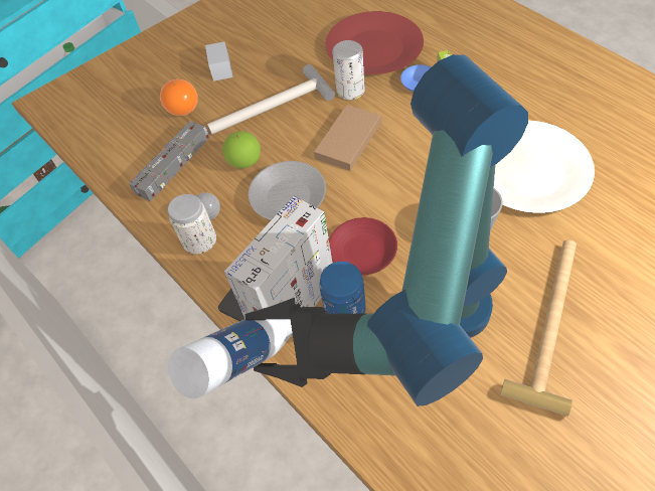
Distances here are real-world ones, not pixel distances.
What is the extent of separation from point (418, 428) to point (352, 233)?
15.69 inches

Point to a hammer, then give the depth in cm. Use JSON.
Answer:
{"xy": [276, 101], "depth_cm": 143.2}

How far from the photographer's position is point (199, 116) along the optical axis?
1455 mm

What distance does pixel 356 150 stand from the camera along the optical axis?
4.331 feet

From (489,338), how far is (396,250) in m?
0.24

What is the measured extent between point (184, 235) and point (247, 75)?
20.65 inches

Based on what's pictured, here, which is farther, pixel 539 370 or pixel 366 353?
pixel 539 370

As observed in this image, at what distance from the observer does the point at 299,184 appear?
1307mm

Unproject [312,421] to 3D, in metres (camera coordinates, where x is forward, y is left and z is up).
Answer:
(1.024, 0.024, -0.288)

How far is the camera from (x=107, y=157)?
4.610ft

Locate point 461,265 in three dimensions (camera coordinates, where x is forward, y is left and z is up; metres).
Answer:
(0.658, -0.143, -0.021)

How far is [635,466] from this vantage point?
0.93m

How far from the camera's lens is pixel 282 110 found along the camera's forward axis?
1443 mm

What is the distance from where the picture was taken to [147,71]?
5.114 feet

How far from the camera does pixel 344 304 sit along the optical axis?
3.417 feet

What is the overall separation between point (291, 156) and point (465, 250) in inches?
29.98

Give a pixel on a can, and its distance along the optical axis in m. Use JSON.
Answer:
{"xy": [348, 69], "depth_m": 1.365}

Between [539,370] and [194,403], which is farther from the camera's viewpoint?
[194,403]

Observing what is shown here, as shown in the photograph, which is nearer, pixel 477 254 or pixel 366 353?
pixel 366 353

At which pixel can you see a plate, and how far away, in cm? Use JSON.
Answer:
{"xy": [284, 186], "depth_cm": 130.8}
